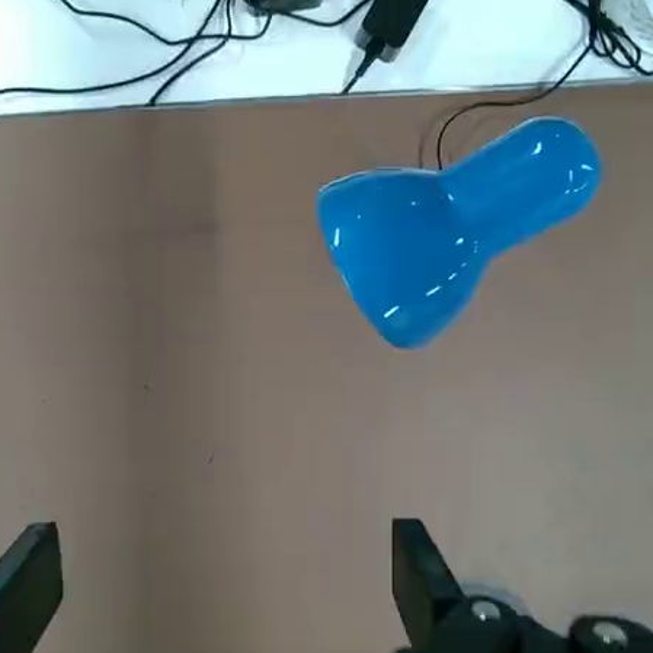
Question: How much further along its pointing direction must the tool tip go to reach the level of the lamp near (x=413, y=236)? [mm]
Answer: Around 143 mm.

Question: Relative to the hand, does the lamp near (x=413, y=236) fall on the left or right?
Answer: Right.

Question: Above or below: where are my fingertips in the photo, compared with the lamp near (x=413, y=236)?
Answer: Below.

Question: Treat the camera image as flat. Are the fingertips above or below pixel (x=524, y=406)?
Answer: Below.

